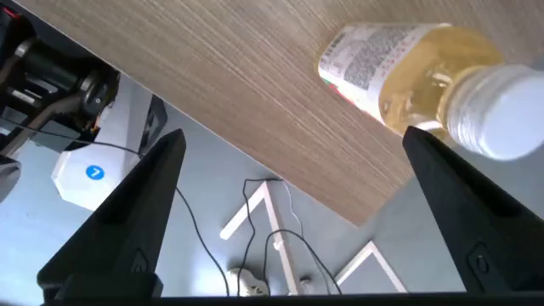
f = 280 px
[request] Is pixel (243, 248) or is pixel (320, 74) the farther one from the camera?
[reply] Pixel (243, 248).
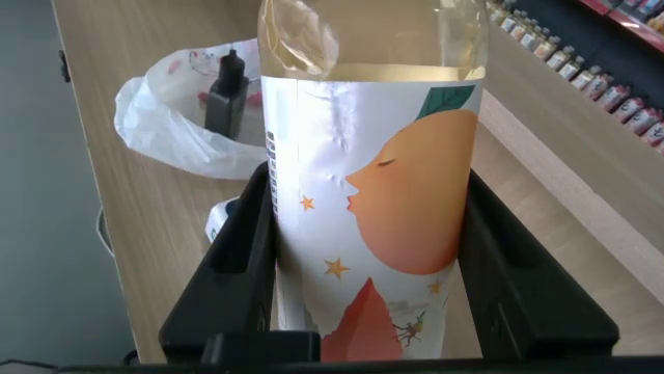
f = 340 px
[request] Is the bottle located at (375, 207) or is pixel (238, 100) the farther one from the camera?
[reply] Pixel (238, 100).
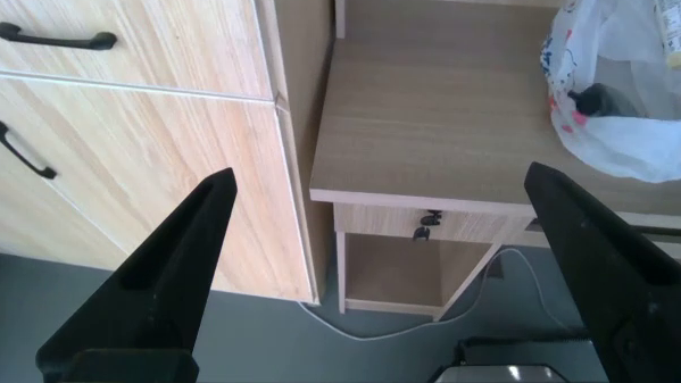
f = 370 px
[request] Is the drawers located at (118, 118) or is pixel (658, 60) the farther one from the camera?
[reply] Pixel (658, 60).
